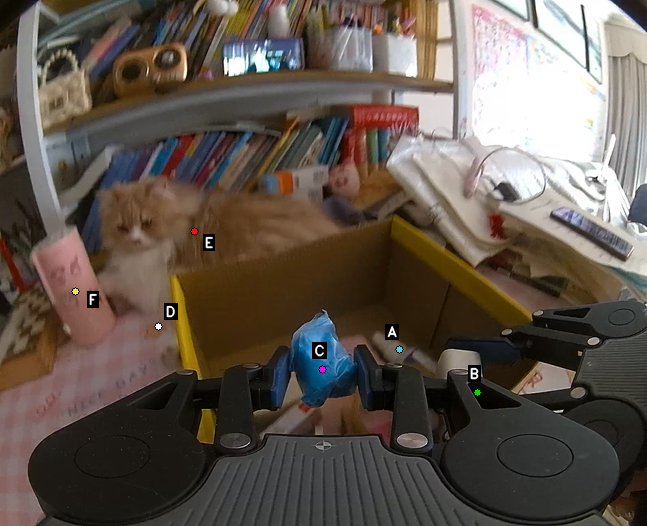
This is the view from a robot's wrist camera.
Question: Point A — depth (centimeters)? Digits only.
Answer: 28.9

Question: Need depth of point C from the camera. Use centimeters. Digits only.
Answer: 12.5

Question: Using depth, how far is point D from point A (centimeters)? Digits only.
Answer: 32.3

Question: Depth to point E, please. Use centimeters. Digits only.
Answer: 38.7

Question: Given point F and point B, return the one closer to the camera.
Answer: point B

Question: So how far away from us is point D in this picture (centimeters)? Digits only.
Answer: 38.0

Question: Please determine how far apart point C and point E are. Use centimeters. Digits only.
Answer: 33.4

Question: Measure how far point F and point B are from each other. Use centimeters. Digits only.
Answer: 44.4

